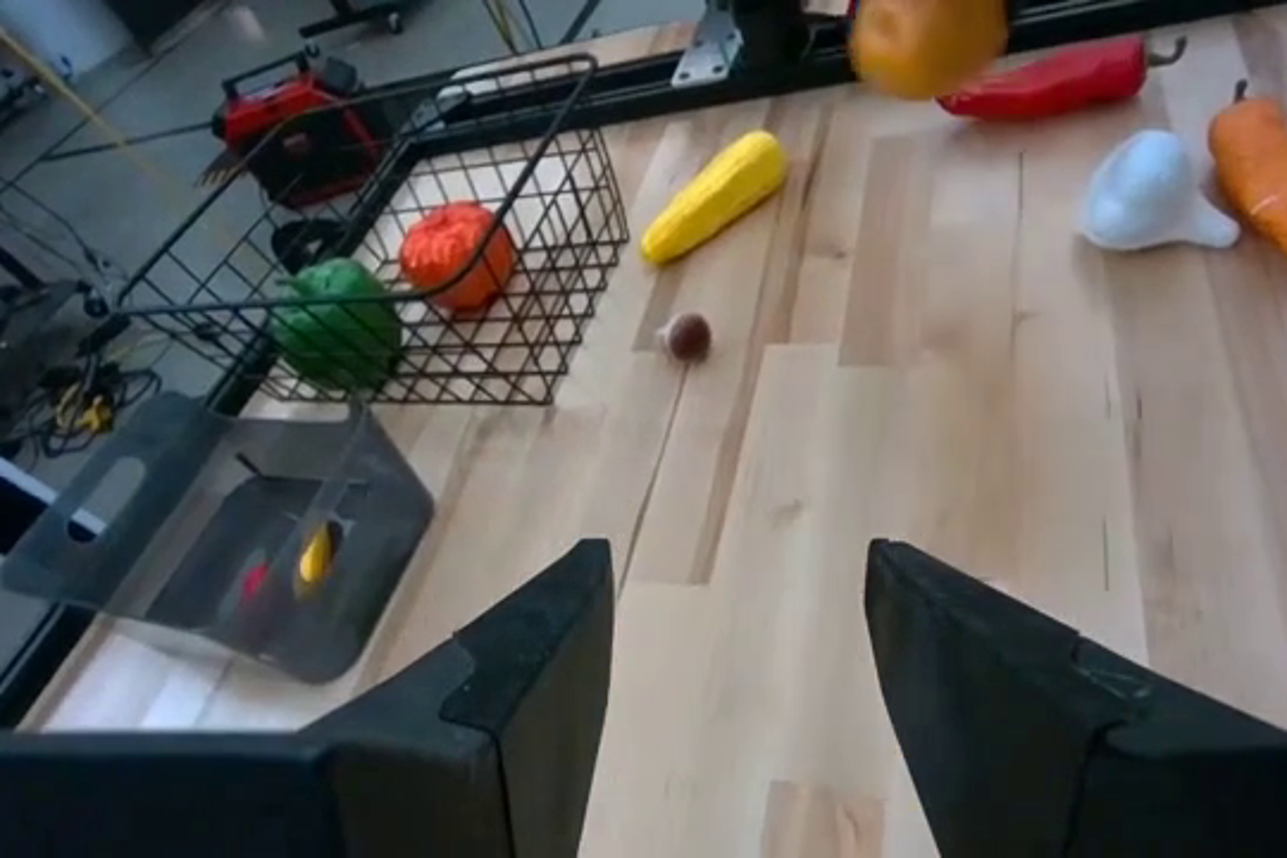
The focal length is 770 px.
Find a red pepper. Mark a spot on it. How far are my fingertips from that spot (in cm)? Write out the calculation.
Where the fingertips would meet: at (743, 571), depth ≈ 11.0 cm
Red pepper: at (1090, 75), depth ≈ 46.9 cm
Ahead = object depth − fingertip depth = 46.9 − 11.0 = 35.9 cm
Right of the fingertips ≈ 24.7 cm
Down from the fingertips ≈ -24.1 cm
Total distance = √(ahead² + right² + down²) = √(35.9² + 24.7² + (-24.1)²) = 49.8 cm
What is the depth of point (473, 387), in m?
0.510
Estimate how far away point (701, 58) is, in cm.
65.3
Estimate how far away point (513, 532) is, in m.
0.422
